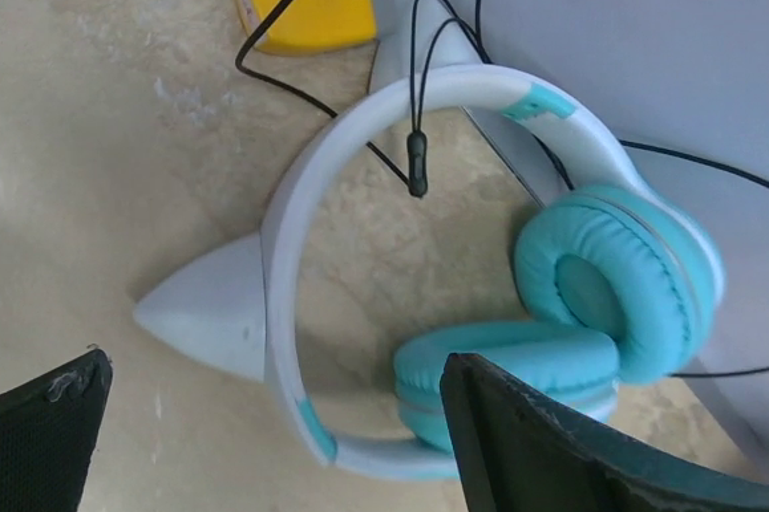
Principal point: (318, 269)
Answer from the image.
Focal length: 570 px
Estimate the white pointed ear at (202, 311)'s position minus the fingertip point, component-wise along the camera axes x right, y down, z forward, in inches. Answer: (-1.2, -0.4, 1.7)
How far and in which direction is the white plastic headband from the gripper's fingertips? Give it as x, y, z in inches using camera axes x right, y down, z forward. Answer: (3.0, -3.7, 2.7)
